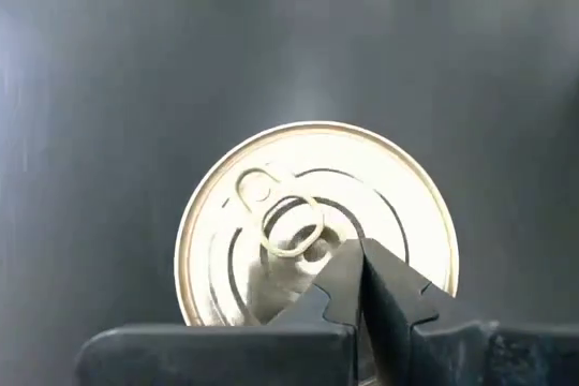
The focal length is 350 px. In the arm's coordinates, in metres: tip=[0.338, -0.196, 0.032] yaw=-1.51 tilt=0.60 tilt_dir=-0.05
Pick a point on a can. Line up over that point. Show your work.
Can: at (261, 189)
Going straight down, the gripper lands at: (348, 264)
Error right in the picture ≈ -0.037 m
Error up in the picture ≈ 0.029 m
Picture right, in the arm's axes = (cos(yaw), sin(yaw)) = (cos(-1.51), sin(-1.51)) = (0.061, -0.998)
Picture up, in the arm's axes = (-sin(yaw), cos(yaw)) = (0.998, 0.061)
Move = error right · picture right + error up · picture up = -0.037 · (0.061, -0.998) + 0.029 · (0.998, 0.061) = (0.027, 0.039) m
Target = tip + move = (0.338, -0.196) + (0.027, 0.039) = (0.365, -0.157) m
Length of the move = √(0.027² + 0.039²) = 0.047 m
Lined up before the move (within 0.02 m)? 0.047 ≥ 0.02, so no
